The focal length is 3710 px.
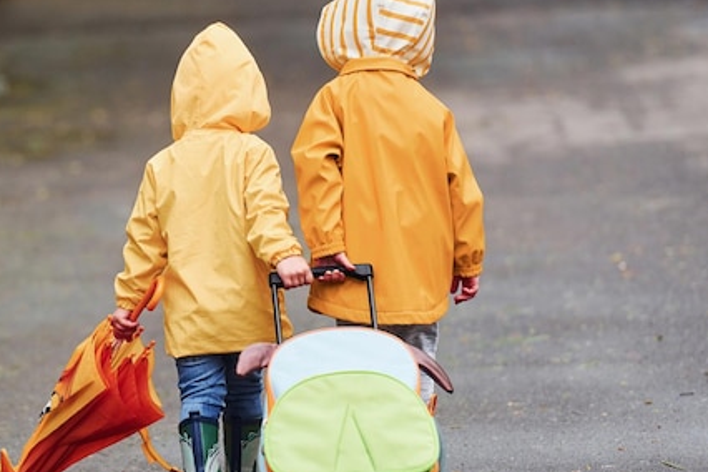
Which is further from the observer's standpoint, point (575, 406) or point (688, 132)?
point (688, 132)

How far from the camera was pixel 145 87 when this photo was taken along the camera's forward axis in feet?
93.0

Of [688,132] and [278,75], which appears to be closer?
[688,132]

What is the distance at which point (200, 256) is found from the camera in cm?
1100

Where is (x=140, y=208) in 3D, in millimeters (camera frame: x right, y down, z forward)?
(-642, -82, 11163)

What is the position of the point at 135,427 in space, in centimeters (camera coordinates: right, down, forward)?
(-67, 59, 1141)

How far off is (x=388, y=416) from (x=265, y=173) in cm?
142

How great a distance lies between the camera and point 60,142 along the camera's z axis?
2519 cm

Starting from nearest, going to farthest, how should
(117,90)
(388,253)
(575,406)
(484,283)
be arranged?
(388,253)
(575,406)
(484,283)
(117,90)

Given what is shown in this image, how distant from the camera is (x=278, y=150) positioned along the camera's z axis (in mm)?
23495

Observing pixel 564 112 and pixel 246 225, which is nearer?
pixel 246 225

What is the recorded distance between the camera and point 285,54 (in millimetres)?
29884

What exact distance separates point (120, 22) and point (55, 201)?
11768mm

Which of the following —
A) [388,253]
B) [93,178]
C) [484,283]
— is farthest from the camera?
[93,178]

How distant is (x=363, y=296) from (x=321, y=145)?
476 mm

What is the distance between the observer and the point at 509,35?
1210 inches

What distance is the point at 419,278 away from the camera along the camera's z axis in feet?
35.8

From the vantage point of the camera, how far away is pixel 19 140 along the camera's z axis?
1000 inches

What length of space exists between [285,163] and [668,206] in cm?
382

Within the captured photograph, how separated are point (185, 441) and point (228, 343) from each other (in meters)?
0.32

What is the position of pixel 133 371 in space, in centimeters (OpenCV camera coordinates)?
(-67, 41, 1132)

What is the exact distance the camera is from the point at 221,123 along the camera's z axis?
444 inches

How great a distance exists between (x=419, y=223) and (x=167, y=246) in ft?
2.67
